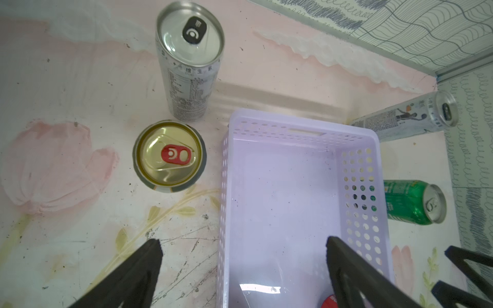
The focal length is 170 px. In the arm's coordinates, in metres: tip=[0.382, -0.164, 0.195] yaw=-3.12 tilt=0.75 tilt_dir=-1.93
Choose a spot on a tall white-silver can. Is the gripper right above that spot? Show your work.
Tall white-silver can: pixel (189, 61)
Spot straight below the gripper: (204, 211)
Error right in the picture ≈ -0.034 m
Error up in the picture ≈ 0.124 m
Picture right, in the arm's axes = (cos(yaw), sin(yaw)) = (cos(-3.12), sin(-3.12)) = (-1.000, -0.022)
Picture up, in the arm's axes = (-sin(yaw), cos(yaw)) = (0.022, -1.000)
Move = error right × picture right + error up × picture up = -0.034 × (-1.000, -0.022) + 0.124 × (0.022, -1.000) = (0.037, -0.123) m
New position = tip + move = (0.382, -0.164) + (0.037, -0.123) = (0.419, -0.287) m
Distance to move = √(0.037² + (-0.123)²) = 0.128 m
Lined up (within 0.02 m)? 0.128 ≥ 0.02, so no
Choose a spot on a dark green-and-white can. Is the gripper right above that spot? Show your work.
Dark green-and-white can: pixel (169, 157)
Spot straight below the gripper: (204, 211)
Error right in the picture ≈ -0.046 m
Error up in the picture ≈ 0.056 m
Picture right, in the arm's axes = (cos(yaw), sin(yaw)) = (cos(-3.12), sin(-3.12)) = (-1.000, -0.022)
Picture up, in the arm's axes = (-sin(yaw), cos(yaw)) = (0.022, -1.000)
Move = error right × picture right + error up × picture up = -0.046 × (-1.000, -0.022) + 0.056 × (0.022, -1.000) = (0.047, -0.055) m
New position = tip + move = (0.382, -0.164) + (0.047, -0.055) = (0.429, -0.219) m
Distance to move = √(0.047² + (-0.055)²) = 0.072 m
Lined up (within 0.02 m)? 0.072 ≥ 0.02, so no
